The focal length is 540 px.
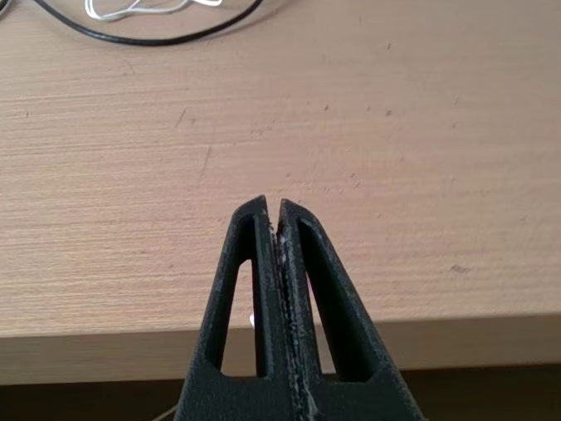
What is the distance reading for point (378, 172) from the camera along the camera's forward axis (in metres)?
0.307

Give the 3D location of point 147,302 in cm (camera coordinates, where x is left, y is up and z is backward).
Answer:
(5.8, -4.0, -22.9)

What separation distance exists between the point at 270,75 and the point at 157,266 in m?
0.192

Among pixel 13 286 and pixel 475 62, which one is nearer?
pixel 13 286

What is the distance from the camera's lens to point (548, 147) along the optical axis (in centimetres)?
33.6

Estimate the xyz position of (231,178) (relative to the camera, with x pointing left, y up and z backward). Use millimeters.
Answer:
(27, 17, -293)

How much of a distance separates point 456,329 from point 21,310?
0.188 meters

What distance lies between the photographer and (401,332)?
9.15 inches

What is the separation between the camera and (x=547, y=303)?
0.245 metres

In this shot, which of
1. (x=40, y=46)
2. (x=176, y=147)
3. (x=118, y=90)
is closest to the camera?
(x=176, y=147)

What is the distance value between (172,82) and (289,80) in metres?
0.081

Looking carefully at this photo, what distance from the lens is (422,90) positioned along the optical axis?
1.247 feet

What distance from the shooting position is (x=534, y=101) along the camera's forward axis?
0.374m

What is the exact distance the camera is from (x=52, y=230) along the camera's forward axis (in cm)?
25.7

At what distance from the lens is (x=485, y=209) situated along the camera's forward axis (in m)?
0.288

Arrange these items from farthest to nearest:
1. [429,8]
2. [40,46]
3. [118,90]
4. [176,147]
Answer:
[429,8] → [40,46] → [118,90] → [176,147]

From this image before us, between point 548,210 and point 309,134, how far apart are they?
134 millimetres

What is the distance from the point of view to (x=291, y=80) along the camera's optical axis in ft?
1.251

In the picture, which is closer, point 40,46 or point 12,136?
point 12,136

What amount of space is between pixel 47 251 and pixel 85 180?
5.2cm

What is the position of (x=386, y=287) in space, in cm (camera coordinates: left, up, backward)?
(-4.6, -3.4, -24.3)

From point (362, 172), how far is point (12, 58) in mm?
271

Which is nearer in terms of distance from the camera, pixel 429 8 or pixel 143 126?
pixel 143 126
